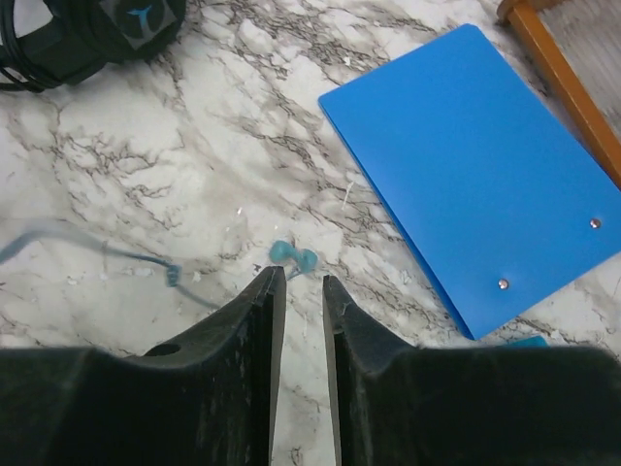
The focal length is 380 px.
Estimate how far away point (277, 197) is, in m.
0.31
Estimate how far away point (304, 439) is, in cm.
27.1
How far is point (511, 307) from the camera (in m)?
0.27
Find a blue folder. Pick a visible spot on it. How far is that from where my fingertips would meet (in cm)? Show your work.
Where the fingertips would meet: pixel (298, 285), depth ~ 14.9 cm
Blue folder: pixel (506, 211), depth ~ 29.0 cm
Forward = object depth - fingertip depth = 29.0 - 14.9 = 14.1 cm
Right of the fingertips ~ 15.3 cm
Down from the fingertips ~ -3.8 cm
Total distance = sqrt(forward**2 + right**2 + down**2) = sqrt(14.1**2 + 15.3**2 + (-3.8)**2) = 21.2 cm
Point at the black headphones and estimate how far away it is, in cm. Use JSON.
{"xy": [89, 34], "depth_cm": 26.8}
